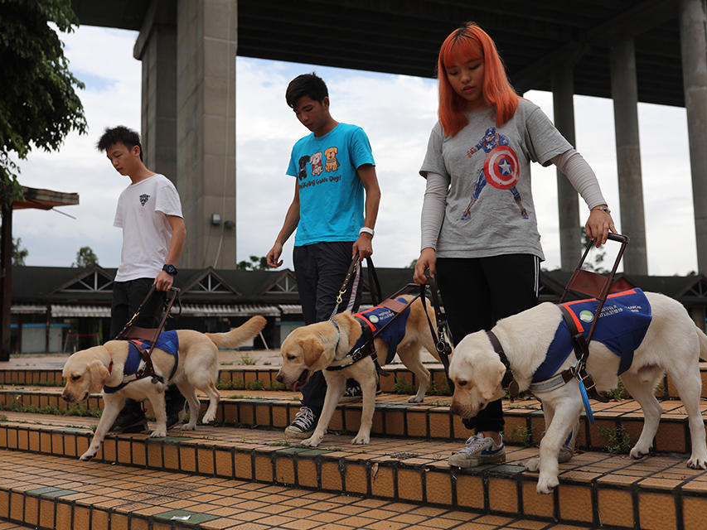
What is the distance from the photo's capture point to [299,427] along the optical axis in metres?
3.92

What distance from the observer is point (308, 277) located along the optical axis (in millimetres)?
4194

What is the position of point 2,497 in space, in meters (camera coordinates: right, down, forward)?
(-2.13, 1.41, 3.65)

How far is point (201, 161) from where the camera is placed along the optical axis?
2069 centimetres

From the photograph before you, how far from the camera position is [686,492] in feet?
7.43

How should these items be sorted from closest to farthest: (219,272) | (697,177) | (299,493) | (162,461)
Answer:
(299,493), (162,461), (219,272), (697,177)

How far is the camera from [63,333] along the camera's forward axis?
1870 cm

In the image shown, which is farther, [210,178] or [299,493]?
[210,178]

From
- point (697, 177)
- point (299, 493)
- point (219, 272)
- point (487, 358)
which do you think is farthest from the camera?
point (697, 177)

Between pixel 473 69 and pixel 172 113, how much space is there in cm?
2603

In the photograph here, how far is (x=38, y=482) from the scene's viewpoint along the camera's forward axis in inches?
148

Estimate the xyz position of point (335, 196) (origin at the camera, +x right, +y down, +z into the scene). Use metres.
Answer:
(-0.12, -0.47, 4.12)

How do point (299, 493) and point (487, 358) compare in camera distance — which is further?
point (299, 493)

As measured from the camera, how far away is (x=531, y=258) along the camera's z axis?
2.82 metres

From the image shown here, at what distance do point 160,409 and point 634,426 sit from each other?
9.87 feet

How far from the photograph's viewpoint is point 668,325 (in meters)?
2.67

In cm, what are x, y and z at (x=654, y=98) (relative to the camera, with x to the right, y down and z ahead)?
(2007, -1108, 4035)

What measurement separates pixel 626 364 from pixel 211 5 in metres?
21.3

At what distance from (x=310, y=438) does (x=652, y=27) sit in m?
31.3

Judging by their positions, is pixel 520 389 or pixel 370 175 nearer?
pixel 520 389

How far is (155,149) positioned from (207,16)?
7799 mm

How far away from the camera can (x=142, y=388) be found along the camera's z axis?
4.05m

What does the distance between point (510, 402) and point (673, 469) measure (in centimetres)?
138
